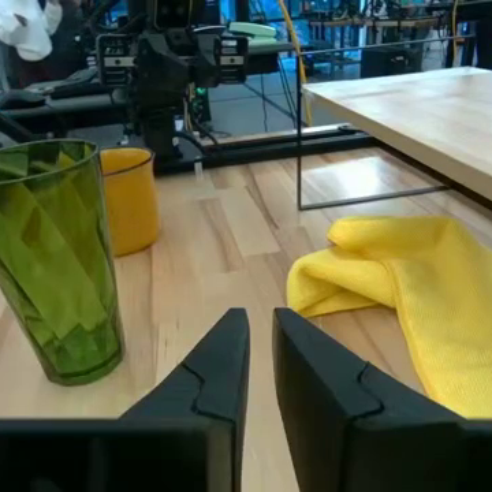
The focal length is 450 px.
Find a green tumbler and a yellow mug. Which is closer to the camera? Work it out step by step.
Green tumbler: at (25, 189), depth: about 23.7 cm
Yellow mug: at (125, 227), depth: about 46.9 cm
Depths: 23.7 < 46.9
Closer: green tumbler
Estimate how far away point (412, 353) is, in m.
0.31
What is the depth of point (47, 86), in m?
1.16
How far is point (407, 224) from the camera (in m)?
0.38
